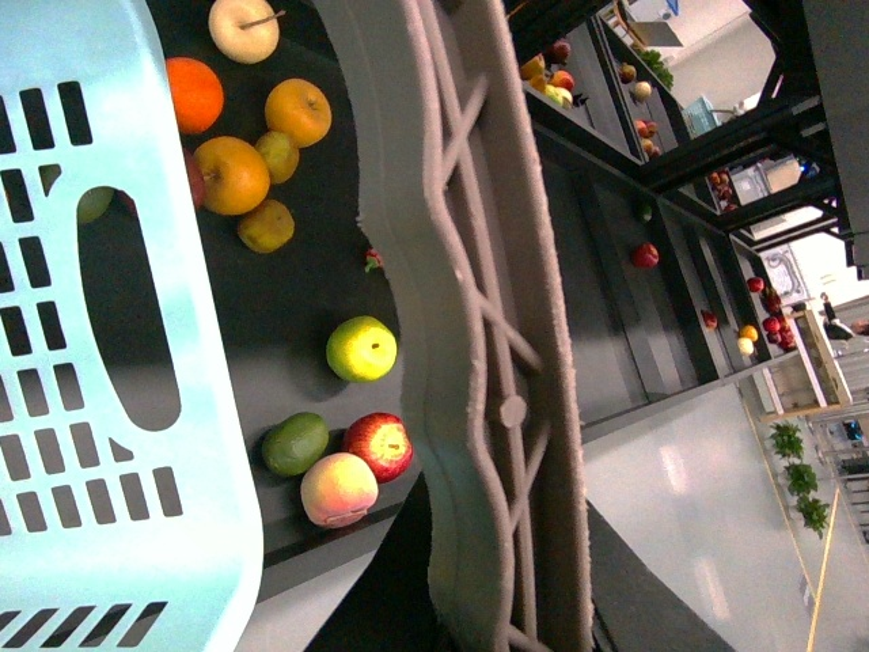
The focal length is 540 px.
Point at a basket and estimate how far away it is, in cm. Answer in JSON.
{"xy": [131, 530], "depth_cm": 23.9}
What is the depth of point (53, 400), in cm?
24.2
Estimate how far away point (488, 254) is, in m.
0.070
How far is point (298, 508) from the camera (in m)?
0.557
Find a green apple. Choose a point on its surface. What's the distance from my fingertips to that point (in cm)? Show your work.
Where the fingertips would meet: at (481, 445), depth ≈ 10.2 cm
Green apple: at (360, 347), depth ≈ 62.5 cm
Ahead = object depth - fingertip depth = 62.5 - 10.2 = 52.3 cm
Right of the fingertips ≈ -9.3 cm
Down from the fingertips ≈ -0.3 cm
Straight-line distance = √(ahead² + right² + down²) = √(52.3² + (-9.3)² + (-0.3)²) = 53.1 cm
